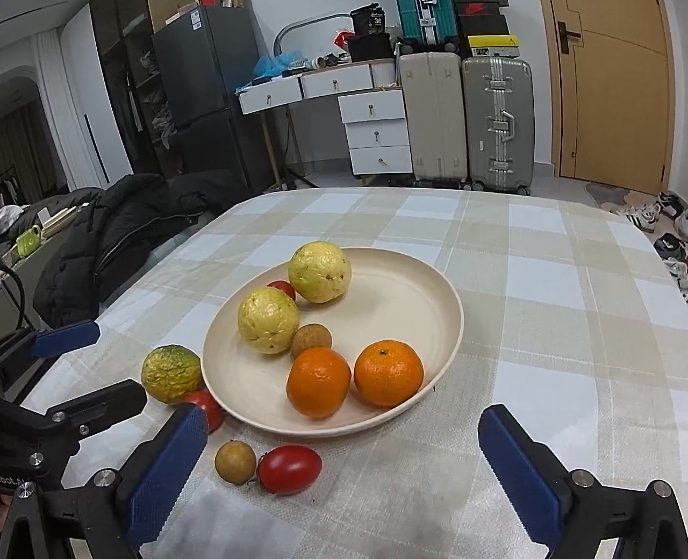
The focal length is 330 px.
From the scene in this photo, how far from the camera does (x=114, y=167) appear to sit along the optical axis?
2865 millimetres

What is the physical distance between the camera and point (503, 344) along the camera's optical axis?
0.237 m

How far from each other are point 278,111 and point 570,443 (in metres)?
3.209

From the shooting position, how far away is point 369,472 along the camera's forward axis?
0.172m

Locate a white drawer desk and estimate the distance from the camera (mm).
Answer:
(370, 123), 2391 mm

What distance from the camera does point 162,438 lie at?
7.6 centimetres

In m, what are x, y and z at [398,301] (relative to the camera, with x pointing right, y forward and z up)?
(0.049, 0.293, -0.020)

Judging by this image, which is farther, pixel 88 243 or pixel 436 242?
pixel 88 243

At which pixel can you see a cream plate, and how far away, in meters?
[413,289], 0.298 meters

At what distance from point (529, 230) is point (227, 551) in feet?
1.485

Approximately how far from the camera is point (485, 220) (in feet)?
1.359

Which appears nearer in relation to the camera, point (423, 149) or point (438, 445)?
point (438, 445)

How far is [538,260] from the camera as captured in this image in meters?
0.321

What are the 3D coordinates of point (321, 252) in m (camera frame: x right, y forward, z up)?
(-0.020, 0.289, 0.024)

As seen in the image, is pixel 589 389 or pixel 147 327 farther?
pixel 147 327

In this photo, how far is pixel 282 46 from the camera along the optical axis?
2.487 meters

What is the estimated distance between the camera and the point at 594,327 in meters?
0.228

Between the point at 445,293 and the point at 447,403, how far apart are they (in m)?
0.096

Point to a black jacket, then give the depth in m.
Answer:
[124, 225], 0.698 m

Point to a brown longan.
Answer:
(311, 341)

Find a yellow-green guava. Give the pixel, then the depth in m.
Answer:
[171, 373], 0.217 m

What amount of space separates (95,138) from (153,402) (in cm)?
399.5
